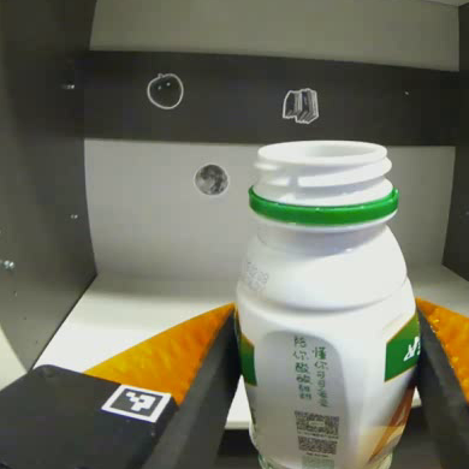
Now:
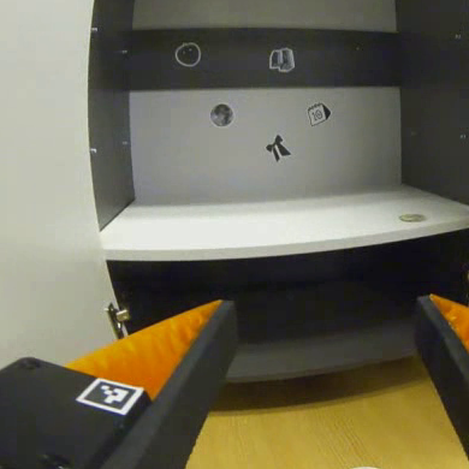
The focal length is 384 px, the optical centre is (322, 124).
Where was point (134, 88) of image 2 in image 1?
[89, 135]
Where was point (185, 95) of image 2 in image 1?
[161, 149]
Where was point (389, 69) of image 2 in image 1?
[443, 122]
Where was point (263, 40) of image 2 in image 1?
[275, 75]
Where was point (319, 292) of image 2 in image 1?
hidden
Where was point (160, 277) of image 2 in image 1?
hidden
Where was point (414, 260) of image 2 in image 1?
hidden
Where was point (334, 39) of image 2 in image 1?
[377, 77]
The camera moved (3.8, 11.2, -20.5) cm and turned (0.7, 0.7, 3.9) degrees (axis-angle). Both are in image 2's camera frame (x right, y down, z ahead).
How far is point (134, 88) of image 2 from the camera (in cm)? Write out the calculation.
In image 1: (89, 135)
Lens distortion: too large to triangulate
Depth ~ 61.2 cm
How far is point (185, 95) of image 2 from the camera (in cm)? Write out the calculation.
In image 1: (161, 149)
Lens distortion: too large to triangulate
Depth ~ 63.7 cm
